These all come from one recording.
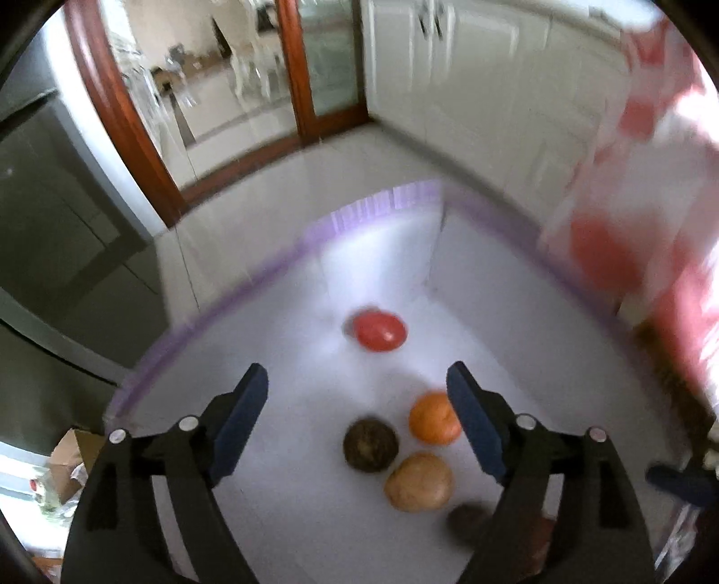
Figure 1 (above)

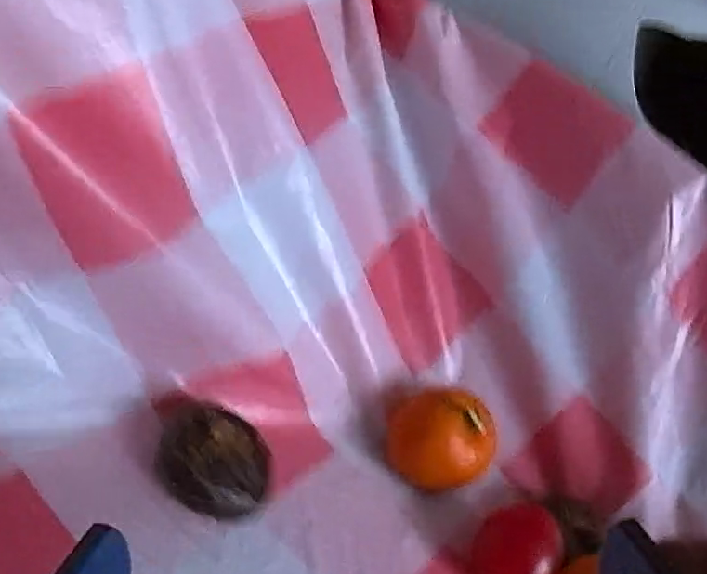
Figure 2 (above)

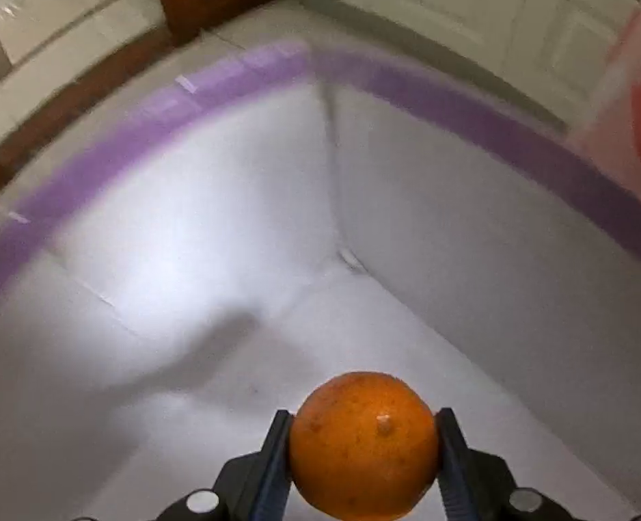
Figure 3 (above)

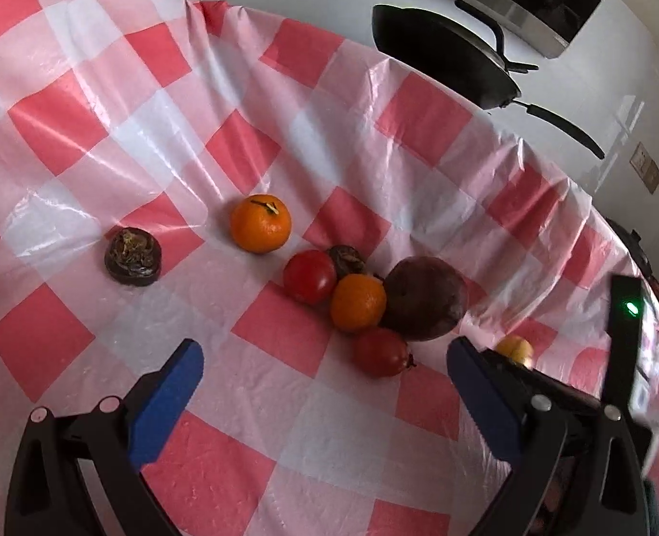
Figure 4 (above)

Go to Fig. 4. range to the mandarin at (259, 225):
202 mm
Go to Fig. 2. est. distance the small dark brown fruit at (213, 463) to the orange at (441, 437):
91 mm
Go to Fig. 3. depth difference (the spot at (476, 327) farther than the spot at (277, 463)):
64 mm
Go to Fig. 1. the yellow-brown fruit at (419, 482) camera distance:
139 mm
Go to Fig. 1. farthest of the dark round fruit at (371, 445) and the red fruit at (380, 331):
the red fruit
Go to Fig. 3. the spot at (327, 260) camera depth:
194 mm
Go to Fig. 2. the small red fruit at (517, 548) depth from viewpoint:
189 mm
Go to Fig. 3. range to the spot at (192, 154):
106 mm
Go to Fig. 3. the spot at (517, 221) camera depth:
103 mm
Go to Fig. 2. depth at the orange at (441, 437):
214 mm
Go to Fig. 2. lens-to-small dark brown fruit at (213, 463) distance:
168 mm
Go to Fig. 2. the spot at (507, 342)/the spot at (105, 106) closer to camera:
the spot at (105, 106)
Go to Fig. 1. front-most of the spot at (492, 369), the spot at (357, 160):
the spot at (492, 369)
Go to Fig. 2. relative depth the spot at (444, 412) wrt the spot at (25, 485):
71 mm
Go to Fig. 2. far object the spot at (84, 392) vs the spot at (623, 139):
the spot at (623, 139)
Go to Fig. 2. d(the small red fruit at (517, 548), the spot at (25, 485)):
172 mm
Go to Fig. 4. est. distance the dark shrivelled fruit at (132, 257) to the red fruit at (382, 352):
160 mm
